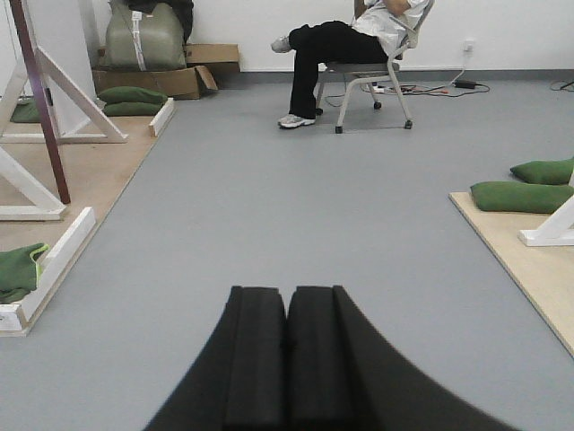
So how far away from us is the chair at [359, 67] in this picture (m)?
It's about 2.79 m away.

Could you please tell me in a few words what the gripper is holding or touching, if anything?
Nothing, it's empty.

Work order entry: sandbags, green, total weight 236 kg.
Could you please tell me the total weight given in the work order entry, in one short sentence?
The total weight given is 236 kg.

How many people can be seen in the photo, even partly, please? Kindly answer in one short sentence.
There is one person partly in view.

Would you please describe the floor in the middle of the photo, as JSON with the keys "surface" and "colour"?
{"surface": "smooth floor", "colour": "grey"}

How far away does pixel [290, 127] sit from the point where this was shot (m)?
3.01 m or so.

